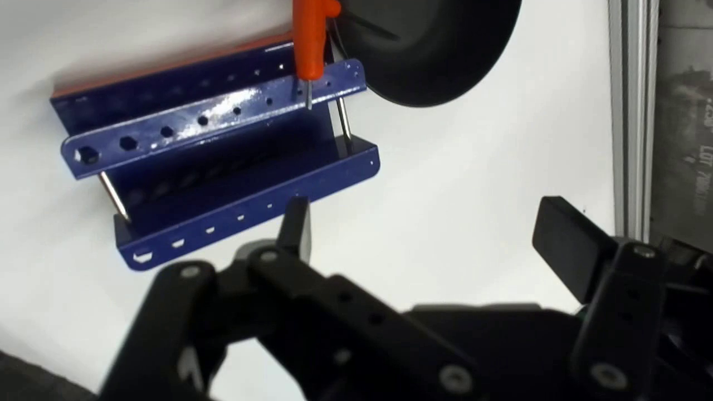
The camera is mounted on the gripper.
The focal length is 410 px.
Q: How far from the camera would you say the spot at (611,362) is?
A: About 2.8 inches
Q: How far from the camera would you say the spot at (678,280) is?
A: About 4.3 inches
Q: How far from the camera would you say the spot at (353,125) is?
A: About 14.7 inches
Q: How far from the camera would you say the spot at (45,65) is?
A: About 10.3 inches
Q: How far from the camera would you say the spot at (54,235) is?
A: About 11.6 inches
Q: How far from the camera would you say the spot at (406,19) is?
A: About 14.3 inches
